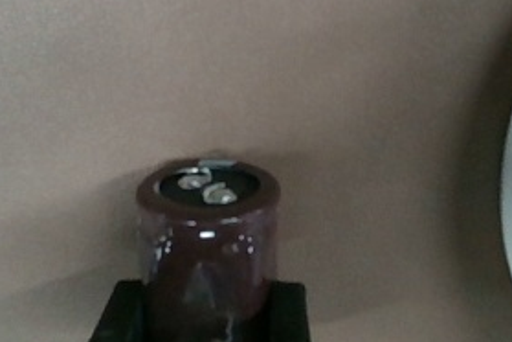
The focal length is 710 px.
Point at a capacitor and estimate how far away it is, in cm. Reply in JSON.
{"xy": [206, 210], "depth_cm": 13.8}
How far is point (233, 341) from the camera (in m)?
0.142
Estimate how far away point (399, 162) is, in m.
0.162
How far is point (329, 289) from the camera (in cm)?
17.0
